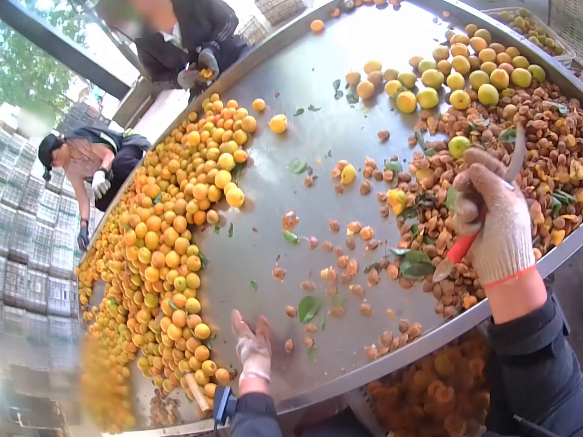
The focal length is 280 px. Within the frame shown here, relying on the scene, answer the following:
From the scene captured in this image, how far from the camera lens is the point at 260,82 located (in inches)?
37.40

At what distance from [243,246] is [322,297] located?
9.45 inches

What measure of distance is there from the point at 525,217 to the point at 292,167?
1.680 ft

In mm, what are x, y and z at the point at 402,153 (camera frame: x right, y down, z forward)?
(213, -131, 500)

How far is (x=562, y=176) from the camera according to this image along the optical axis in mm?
275

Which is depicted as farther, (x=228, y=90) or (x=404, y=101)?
(x=228, y=90)

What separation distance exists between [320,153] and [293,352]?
1.407 feet

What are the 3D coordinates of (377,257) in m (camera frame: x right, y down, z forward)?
(0.149, 0.068, 0.462)

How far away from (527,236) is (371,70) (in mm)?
548

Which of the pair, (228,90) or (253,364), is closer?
(253,364)

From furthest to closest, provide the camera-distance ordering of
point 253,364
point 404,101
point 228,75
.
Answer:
point 228,75 > point 404,101 > point 253,364

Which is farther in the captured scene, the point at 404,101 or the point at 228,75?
the point at 228,75

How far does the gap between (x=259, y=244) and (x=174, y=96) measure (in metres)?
2.482

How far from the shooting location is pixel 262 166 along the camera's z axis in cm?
70.5

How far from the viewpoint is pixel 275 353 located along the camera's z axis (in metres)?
0.508

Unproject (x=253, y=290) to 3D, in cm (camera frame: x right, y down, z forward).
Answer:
(-8.6, 15.5, 58.4)

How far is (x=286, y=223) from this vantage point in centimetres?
59.0

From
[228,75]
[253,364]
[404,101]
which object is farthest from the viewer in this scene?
[228,75]

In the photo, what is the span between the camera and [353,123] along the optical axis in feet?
1.935

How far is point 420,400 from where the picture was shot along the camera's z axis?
474 millimetres

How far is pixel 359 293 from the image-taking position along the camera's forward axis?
45.7cm

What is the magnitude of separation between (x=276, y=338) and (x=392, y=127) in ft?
1.634

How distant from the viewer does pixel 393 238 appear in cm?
46.1
